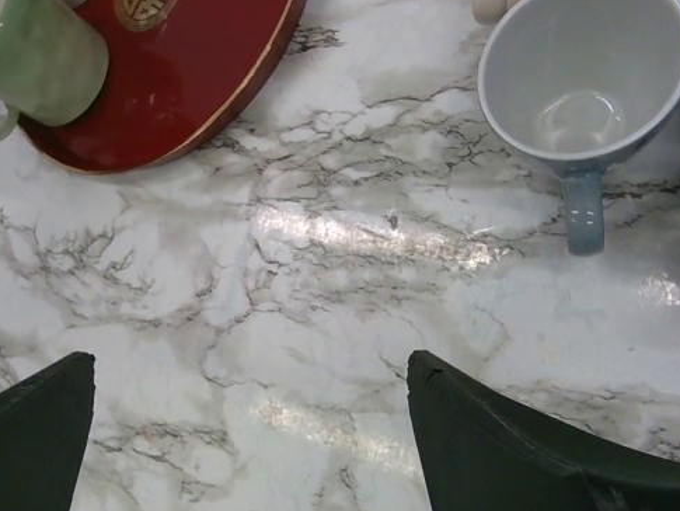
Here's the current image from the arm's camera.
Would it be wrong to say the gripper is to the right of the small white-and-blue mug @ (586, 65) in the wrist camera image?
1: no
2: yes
2
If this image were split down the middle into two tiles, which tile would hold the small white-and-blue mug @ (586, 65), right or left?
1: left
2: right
2
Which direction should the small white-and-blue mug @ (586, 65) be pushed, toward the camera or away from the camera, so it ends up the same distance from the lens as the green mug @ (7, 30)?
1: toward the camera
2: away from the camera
2
